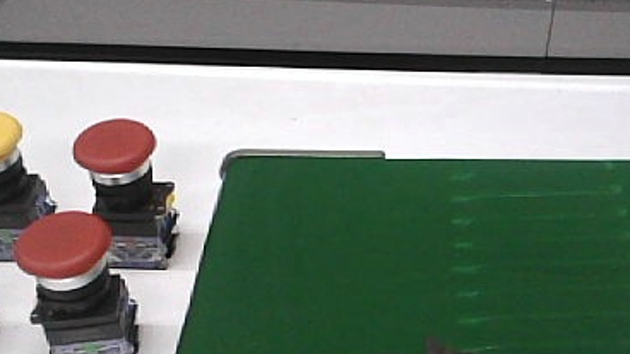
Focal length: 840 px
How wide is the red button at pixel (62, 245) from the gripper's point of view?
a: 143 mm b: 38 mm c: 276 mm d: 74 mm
b
